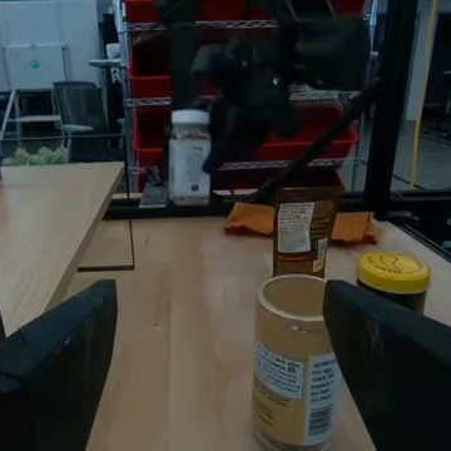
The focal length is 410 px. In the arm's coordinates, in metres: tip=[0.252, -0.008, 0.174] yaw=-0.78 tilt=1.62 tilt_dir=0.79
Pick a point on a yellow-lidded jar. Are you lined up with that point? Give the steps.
Yellow-lidded jar: at (393, 281)
Spot straight below the gripper: below the picture
Error right in the picture ≈ 0.136 m
Error up in the picture ≈ 0.165 m
Picture right, in the arm's axes = (cos(yaw), sin(yaw)) = (cos(-0.78), sin(-0.78)) = (0.711, -0.703)
Picture up, in the arm's axes = (-sin(yaw), cos(yaw)) = (0.703, 0.711)
Move = error right × picture right + error up × picture up = 0.136 × (0.711, -0.703) + 0.165 × (0.703, 0.711) = (0.213, 0.022) m
New position = tip + move = (0.252, -0.008) + (0.213, 0.022) = (0.465, 0.014) m
Distance to move = √(0.213² + 0.022²) = 0.214 m
Lined up (within 0.02 m)? 0.214 ≥ 0.02, so no
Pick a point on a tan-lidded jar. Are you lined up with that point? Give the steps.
Tan-lidded jar: at (295, 361)
Spot straight below the gripper: below the picture
Error right in the picture ≈ 0.053 m
Error up in the picture ≈ 0.110 m
Picture right, in the arm's axes = (cos(yaw), sin(yaw)) = (cos(-0.78), sin(-0.78)) = (0.711, -0.703)
Picture up, in the arm's axes = (-sin(yaw), cos(yaw)) = (0.703, 0.711)
Move = error right × picture right + error up × picture up = 0.053 × (0.711, -0.703) + 0.110 × (0.703, 0.711) = (0.115, 0.041) m
New position = tip + move = (0.252, -0.008) + (0.115, 0.041) = (0.367, 0.033) m
Distance to move = √(0.115² + 0.041²) = 0.122 m
Lined up (within 0.02 m)? 0.122 ≥ 0.02, so no
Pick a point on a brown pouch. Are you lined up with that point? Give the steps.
Brown pouch: at (305, 232)
Spot straight below the gripper: below the picture
Error right in the picture ≈ 0.125 m
Error up in the picture ≈ 0.349 m
Picture right, in the arm's axes = (cos(yaw), sin(yaw)) = (cos(-0.78), sin(-0.78)) = (0.711, -0.703)
Picture up, in the arm's axes = (-sin(yaw), cos(yaw)) = (0.703, 0.711)
Move = error right × picture right + error up × picture up = 0.125 × (0.711, -0.703) + 0.349 × (0.703, 0.711) = (0.334, 0.160) m
New position = tip + move = (0.252, -0.008) + (0.334, 0.160) = (0.586, 0.152) m
Distance to move = √(0.334² + 0.160²) = 0.370 m
Lined up (within 0.02 m)? 0.370 ≥ 0.02, so no
